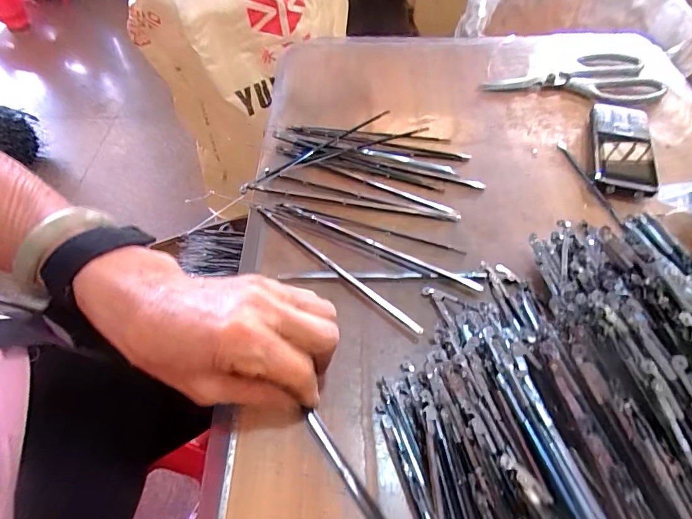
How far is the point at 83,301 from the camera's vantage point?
9.35 inches

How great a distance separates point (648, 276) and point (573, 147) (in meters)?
0.251

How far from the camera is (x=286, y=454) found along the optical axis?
10.05 inches

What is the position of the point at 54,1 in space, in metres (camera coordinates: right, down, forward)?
(-1.396, -1.233, 2.007)

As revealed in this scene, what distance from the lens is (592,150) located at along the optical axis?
1.370 feet

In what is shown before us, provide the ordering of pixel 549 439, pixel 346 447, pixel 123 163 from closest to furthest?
pixel 549 439
pixel 346 447
pixel 123 163

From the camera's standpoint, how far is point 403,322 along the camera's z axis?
0.302 metres

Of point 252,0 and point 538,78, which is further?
point 252,0

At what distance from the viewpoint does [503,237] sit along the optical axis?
354mm

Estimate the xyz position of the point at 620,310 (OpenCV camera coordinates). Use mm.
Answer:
(142, 27, 218)

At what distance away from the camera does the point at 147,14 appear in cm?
66.1

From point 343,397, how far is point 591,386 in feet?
0.478

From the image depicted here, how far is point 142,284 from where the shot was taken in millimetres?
240

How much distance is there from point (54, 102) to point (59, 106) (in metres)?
0.035

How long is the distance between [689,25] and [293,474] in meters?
0.777

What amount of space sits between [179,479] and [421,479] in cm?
72.1

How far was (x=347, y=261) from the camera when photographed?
1.106 feet

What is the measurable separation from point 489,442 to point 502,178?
0.258 metres

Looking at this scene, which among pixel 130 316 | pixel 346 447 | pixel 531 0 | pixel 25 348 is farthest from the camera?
pixel 531 0

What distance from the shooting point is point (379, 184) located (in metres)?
0.390

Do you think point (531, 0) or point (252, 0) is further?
point (531, 0)

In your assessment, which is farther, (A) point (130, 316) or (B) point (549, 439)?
(A) point (130, 316)

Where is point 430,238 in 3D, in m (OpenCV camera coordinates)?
(0.072, -0.017, 0.356)
